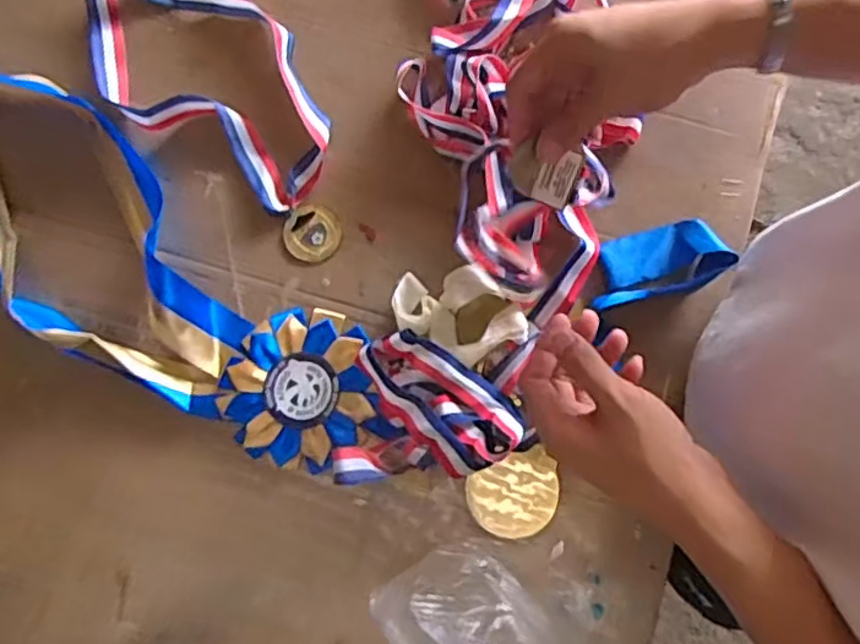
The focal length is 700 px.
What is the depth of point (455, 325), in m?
0.559
